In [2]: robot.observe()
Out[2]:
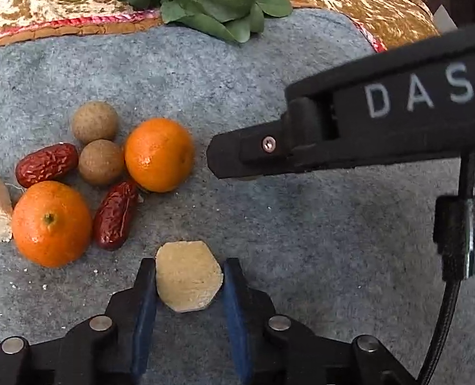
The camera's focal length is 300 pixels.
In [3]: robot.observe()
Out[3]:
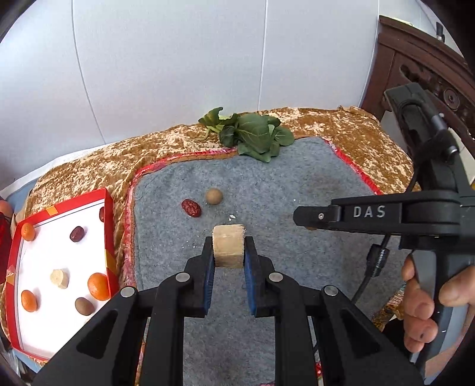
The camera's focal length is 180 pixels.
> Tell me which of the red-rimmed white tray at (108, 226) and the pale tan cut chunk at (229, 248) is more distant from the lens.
red-rimmed white tray
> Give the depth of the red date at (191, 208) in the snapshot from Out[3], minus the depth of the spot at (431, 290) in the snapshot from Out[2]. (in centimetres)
9.8
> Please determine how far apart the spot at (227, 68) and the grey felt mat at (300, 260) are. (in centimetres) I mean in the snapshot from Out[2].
11.7
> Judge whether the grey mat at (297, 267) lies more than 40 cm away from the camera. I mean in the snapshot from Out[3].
No.
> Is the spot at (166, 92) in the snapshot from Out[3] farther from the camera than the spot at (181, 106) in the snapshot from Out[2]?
Yes.
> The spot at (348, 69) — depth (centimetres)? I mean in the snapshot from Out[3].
34.7
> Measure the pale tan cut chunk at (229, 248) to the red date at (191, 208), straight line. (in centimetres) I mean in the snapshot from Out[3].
15.1
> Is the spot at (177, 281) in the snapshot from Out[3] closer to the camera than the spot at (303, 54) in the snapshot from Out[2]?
Yes.
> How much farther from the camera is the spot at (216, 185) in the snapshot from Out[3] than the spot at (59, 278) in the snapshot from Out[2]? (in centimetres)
17.4
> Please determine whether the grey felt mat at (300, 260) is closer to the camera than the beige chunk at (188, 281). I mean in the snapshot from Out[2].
No.
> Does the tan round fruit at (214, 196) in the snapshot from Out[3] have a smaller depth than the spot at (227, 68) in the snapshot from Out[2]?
No.
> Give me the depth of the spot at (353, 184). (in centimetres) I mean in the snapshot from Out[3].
28.0
